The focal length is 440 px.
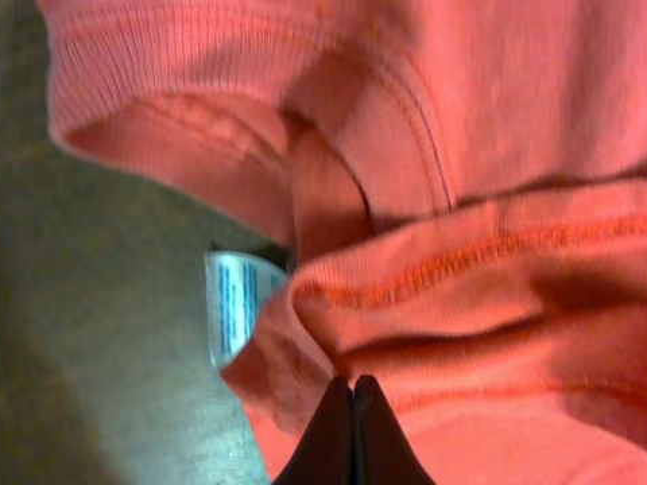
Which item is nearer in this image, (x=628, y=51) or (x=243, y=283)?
(x=628, y=51)

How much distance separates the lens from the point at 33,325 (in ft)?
0.428

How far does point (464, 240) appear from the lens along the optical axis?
100mm

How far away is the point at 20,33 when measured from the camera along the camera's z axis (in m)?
0.103

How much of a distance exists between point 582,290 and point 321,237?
0.065 m

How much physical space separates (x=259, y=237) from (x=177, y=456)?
81mm

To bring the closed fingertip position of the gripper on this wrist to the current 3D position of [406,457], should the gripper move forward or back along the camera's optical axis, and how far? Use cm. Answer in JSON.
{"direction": "back", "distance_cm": 3.5}

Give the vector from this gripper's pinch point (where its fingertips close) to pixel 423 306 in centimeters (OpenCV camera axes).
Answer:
(1.6, -1.9, 0.2)

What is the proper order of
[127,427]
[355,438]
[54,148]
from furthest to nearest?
[127,427]
[54,148]
[355,438]

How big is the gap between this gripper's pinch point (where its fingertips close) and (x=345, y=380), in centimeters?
1.0

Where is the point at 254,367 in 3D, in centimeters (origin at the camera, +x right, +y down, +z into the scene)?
(-1.7, 3.1, 10.9)

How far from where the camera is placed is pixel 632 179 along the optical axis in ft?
0.305

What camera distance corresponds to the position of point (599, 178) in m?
0.095

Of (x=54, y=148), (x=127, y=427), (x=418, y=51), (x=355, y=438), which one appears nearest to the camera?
(x=355, y=438)

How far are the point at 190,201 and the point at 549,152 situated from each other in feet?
0.285

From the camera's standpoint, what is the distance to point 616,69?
0.087 meters

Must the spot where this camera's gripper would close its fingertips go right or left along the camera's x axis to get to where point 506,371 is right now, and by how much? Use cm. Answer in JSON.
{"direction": "right", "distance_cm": 3.7}

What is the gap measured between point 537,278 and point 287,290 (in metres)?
0.059

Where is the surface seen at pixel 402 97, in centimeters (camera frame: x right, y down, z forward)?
(1.7, -3.0, 9.0)

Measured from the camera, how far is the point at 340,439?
0.066 metres

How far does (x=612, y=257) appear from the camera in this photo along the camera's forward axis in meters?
0.099

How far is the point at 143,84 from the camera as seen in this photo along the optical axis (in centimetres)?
9.2

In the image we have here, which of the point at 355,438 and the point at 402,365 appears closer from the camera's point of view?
the point at 355,438

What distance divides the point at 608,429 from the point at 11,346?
6.38 inches

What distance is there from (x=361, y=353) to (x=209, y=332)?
0.047 meters

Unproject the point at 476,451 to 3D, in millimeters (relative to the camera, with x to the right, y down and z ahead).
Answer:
(44, 61, 122)

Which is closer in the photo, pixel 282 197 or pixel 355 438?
pixel 355 438
